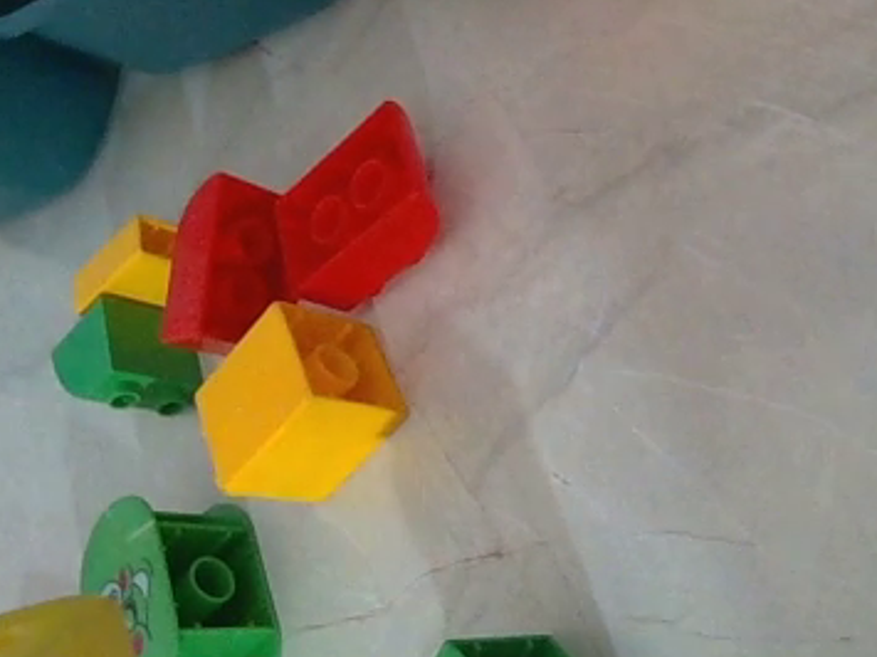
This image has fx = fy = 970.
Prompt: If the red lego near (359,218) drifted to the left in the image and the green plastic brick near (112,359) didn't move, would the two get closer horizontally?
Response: yes

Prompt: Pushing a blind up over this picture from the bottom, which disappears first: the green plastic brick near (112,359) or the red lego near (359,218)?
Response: the green plastic brick

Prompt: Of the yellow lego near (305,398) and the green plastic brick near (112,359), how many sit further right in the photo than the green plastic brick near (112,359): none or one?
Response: one

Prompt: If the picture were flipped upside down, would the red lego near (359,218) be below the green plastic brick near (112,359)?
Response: yes

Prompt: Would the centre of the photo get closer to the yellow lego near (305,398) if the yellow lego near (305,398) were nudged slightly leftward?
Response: no

